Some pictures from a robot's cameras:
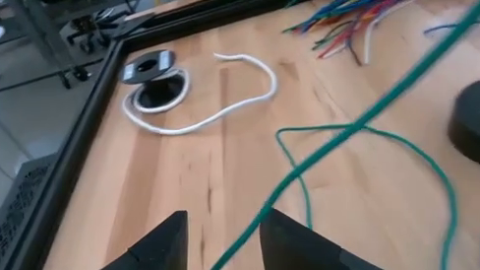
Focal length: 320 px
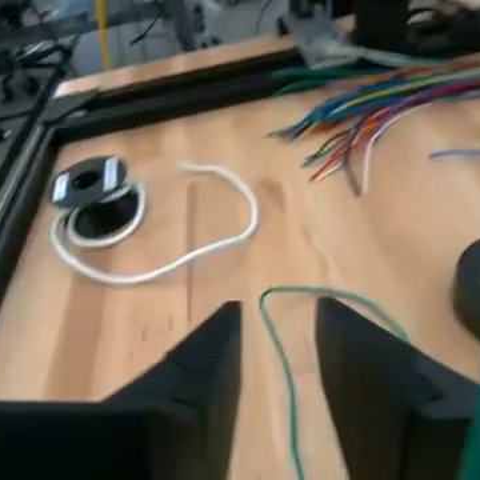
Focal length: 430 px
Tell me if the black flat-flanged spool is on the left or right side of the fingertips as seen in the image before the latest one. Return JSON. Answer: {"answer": "right"}
